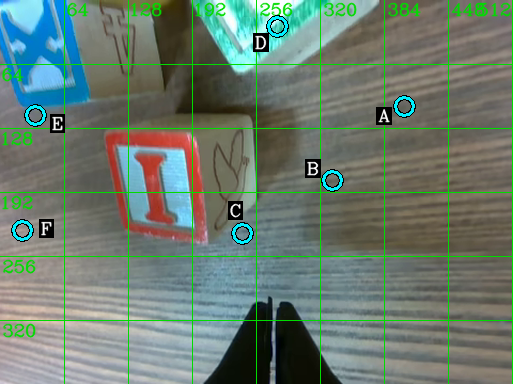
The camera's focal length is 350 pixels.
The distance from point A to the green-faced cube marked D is 0.042 m.
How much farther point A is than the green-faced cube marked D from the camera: 0.022 m.
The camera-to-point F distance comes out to 0.182 m.
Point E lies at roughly 0.147 m from the camera.
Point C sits 0.122 m from the camera.
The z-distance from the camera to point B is 0.102 m.
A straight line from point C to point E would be 0.102 m long.
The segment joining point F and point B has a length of 0.164 m.
